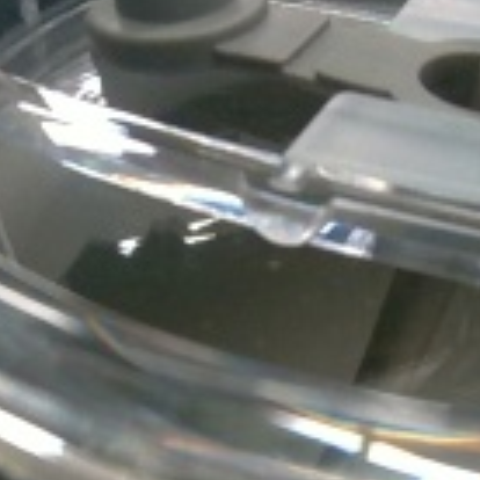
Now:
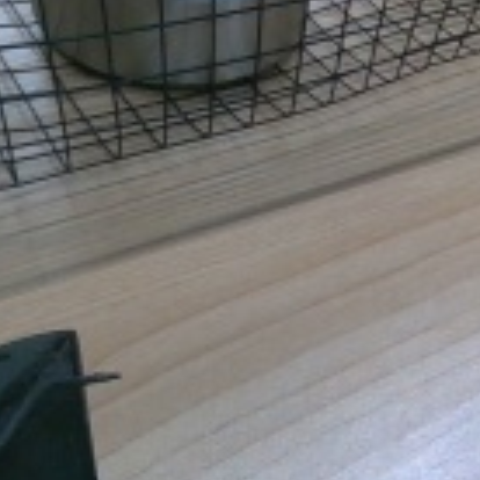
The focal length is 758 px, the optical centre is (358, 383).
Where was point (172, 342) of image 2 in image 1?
out of view
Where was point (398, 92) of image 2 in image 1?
out of view
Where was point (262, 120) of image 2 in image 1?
out of view
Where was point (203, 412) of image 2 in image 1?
out of view
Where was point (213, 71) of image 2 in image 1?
out of view
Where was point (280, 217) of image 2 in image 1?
out of view
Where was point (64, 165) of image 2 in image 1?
out of view
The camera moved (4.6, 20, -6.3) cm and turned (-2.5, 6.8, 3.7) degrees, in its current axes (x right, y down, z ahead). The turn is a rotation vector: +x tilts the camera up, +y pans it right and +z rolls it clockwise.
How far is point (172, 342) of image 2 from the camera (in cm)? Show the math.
In image 1: out of view, so can't triangulate
Depth ≈ 17.6 cm
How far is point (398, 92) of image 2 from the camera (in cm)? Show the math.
In image 1: out of view, so can't triangulate
Depth ≈ 24.5 cm
